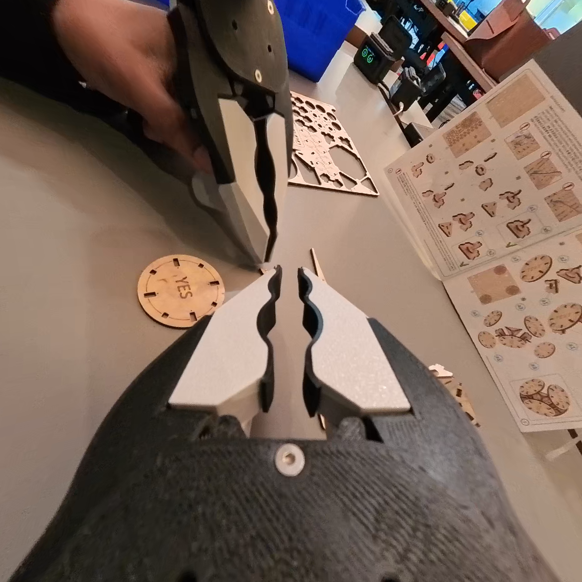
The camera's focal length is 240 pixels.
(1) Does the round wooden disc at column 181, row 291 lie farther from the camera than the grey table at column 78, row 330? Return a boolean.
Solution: true
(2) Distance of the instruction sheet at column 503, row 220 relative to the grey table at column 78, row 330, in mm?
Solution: roughly 397mm
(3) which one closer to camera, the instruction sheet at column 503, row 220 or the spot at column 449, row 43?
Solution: the instruction sheet at column 503, row 220
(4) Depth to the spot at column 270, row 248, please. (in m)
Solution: roughly 0.189m
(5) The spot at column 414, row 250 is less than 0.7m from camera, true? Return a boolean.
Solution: true
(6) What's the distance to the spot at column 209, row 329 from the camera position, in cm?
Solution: roughly 8.8cm
